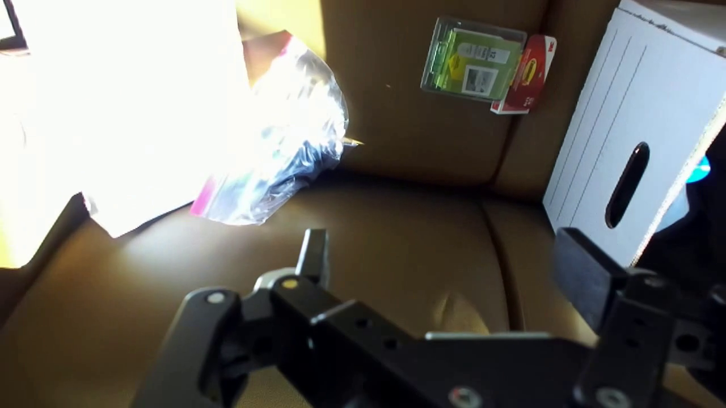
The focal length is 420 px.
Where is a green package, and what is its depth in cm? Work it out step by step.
Position in the image: (476, 62)
Endpoints: (427, 52), (516, 68)
Size in the image = √((516 − 427)² + (68 − 52)²) = 90 px
Actual size ≈ 12.4 cm
Depth = focal length × actual size / size in the image = 420 × 12.4 / 90 = 57.9 cm
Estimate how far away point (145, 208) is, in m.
0.52
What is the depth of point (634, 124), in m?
0.45
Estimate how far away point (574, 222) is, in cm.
56.9
